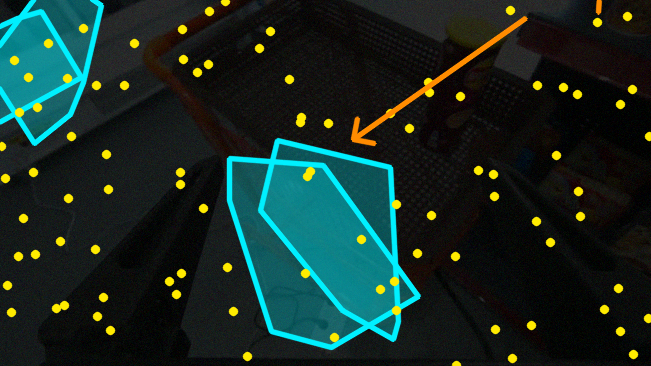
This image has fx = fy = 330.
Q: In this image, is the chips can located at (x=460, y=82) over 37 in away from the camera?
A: No
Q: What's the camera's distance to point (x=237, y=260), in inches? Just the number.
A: 49.4
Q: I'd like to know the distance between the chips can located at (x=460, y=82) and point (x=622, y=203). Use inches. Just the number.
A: 21.2
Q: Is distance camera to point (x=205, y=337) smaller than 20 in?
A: No
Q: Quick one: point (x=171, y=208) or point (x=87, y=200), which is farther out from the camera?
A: point (x=87, y=200)
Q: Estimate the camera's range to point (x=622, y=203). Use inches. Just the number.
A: 26.6
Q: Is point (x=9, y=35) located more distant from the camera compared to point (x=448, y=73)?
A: Yes
